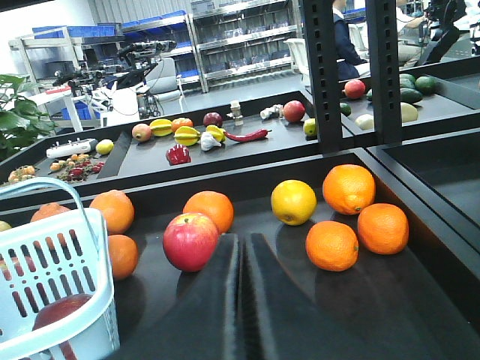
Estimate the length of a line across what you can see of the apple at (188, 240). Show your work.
Real span: about 9.5 cm
Opposite edges: (176, 267), (202, 214)
Span in pixels = sqrt((202 - 176)^2 + (267 - 214)^2) = 59 px
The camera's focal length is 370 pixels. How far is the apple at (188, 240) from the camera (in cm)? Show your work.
Depth = focal length * real span / span in pixels = 370 * 9.5 / 59 = 59.6 cm
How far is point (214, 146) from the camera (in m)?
1.304
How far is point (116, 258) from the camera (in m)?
0.615
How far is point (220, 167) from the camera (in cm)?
93.7
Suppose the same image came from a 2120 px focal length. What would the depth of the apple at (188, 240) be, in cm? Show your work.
Depth = focal length * real span / span in pixels = 2120 * 9.5 / 59 = 341.4 cm
